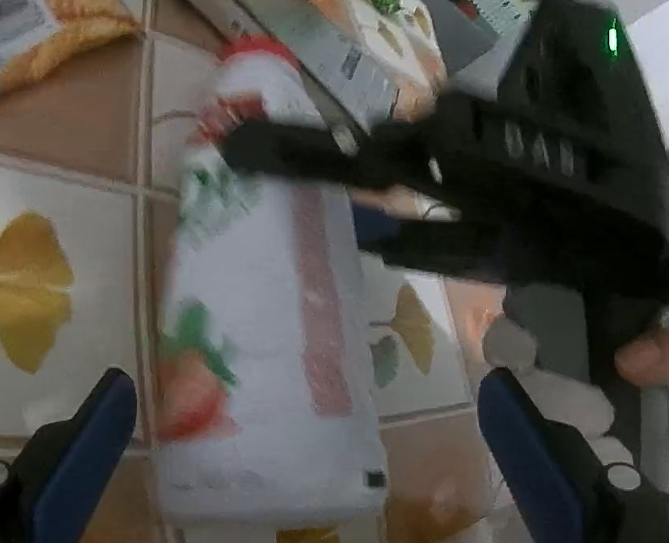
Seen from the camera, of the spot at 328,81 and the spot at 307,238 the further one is the spot at 328,81.
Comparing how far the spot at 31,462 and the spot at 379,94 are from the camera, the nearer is the spot at 31,462.
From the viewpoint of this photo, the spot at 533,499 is 3.3in away.
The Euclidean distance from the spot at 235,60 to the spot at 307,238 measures 3.8in.
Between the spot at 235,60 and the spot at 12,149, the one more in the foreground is the spot at 12,149.
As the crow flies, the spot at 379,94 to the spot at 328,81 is 2.1in.
